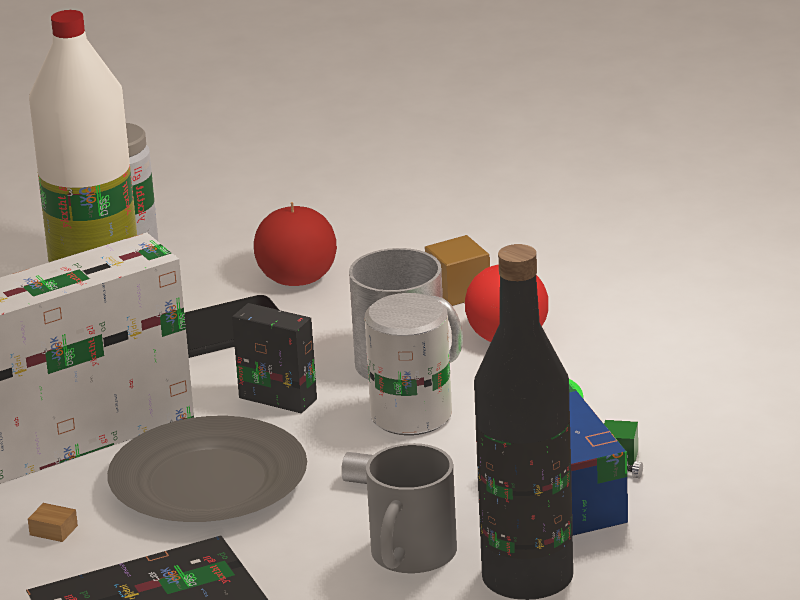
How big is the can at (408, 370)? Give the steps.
True span: about 12.6 cm
Edge pixels: (405, 293), (411, 434)
Span in the image = sqrt((411 - 405)^2 + (434 - 293)^2) = 141 px
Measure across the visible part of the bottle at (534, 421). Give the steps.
True span: about 7.5 cm
Edge pixels: (475, 423), (569, 420)
Span in the image = sqrt((569 - 475)^2 + (423 - 420)^2) = 94 px
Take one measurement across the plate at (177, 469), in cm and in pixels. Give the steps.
True span: about 17.4 cm
Edge pixels: (108, 469), (305, 469)
Span in the image = 305 - 108 = 197 px
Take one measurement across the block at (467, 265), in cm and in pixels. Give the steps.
True span: about 5.1 cm
Edge pixels: (442, 275), (489, 257)
Span in the image = sqrt((489 - 442)^2 + (275 - 257)^2) = 50 px
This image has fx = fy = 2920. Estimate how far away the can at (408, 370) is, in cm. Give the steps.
Depth = focal length * true span / span in the image = 2920 * 12.6 / 141 = 260.9 cm
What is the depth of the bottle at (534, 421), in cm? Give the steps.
Depth = focal length * true span / span in the image = 2920 * 7.5 / 94 = 233.0 cm
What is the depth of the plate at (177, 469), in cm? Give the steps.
Depth = focal length * true span / span in the image = 2920 * 17.4 / 197 = 257.9 cm
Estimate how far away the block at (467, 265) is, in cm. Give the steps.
Depth = focal length * true span / span in the image = 2920 * 5.1 / 50 = 297.8 cm
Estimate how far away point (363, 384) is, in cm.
271.1
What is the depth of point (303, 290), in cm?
287.8
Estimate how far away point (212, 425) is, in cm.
263.3
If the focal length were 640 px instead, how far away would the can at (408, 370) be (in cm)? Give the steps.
Depth = focal length * true span / span in the image = 640 * 12.6 / 141 = 57.2 cm
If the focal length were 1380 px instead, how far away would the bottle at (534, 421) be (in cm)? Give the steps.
Depth = focal length * true span / span in the image = 1380 * 7.5 / 94 = 110.1 cm
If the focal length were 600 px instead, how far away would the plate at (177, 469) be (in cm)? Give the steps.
Depth = focal length * true span / span in the image = 600 * 17.4 / 197 = 53.0 cm
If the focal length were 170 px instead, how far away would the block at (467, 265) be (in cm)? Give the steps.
Depth = focal length * true span / span in the image = 170 * 5.1 / 50 = 17.3 cm
